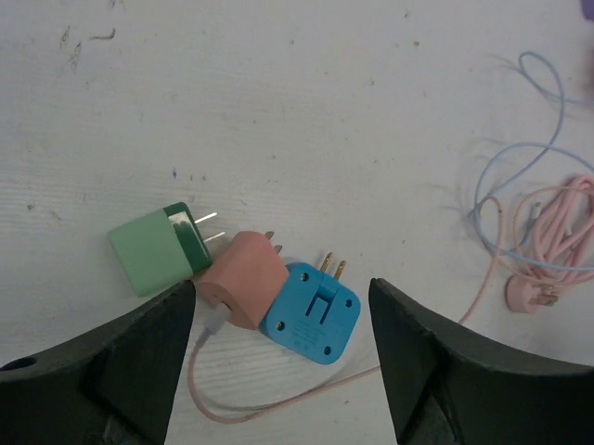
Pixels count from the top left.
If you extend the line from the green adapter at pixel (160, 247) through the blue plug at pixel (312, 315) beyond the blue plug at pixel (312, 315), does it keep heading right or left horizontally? right
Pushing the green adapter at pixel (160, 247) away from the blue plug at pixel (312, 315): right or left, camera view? left
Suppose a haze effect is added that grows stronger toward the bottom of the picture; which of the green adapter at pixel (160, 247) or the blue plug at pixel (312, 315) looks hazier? the blue plug
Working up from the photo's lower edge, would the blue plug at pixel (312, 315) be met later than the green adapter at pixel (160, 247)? no
